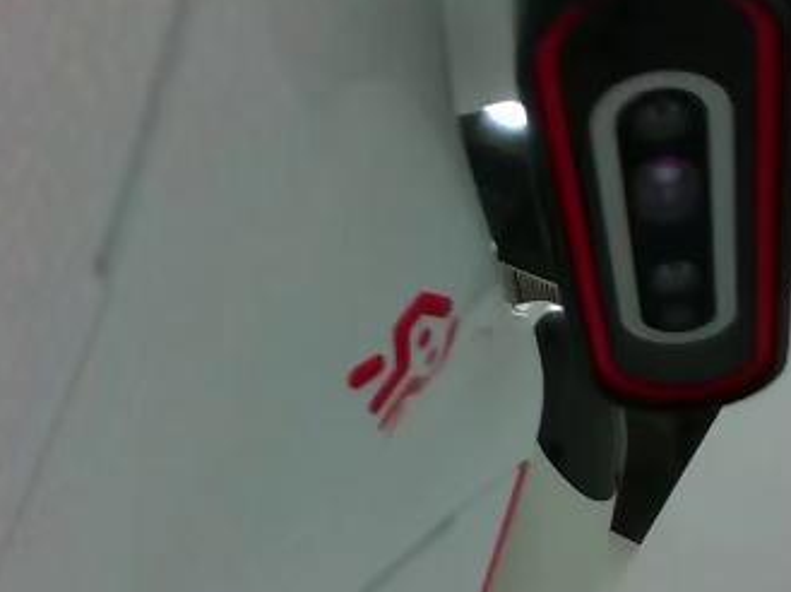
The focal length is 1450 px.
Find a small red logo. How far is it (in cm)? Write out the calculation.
Location: (429, 328)
Edge pixels: (370, 402), (453, 305)
Size in pixels = √((453 − 370)² + (402 − 305)²) = 128 px
Actual size ≈ 2.6 cm
Distance = focal length × actual size ÷ size in pixels = 1450 × 2.6 ÷ 128 = 29.5 cm
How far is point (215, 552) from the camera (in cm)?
26.5
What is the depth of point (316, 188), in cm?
23.8
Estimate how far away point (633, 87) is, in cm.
24.7
